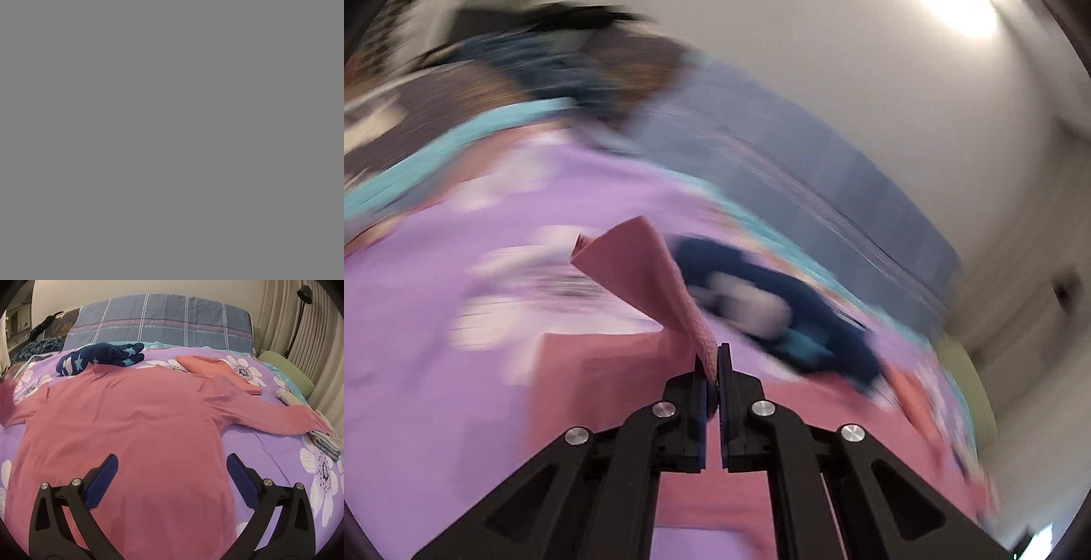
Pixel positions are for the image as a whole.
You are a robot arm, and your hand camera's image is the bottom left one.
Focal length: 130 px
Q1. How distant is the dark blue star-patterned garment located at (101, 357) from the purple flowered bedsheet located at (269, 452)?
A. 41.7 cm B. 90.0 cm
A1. A.

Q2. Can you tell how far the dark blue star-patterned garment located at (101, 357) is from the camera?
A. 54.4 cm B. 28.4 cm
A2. B.

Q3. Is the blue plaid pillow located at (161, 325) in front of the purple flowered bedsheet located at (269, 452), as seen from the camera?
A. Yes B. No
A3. B.

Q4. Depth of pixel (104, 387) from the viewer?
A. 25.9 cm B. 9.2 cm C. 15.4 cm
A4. A.

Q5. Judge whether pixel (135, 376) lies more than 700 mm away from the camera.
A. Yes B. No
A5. B.

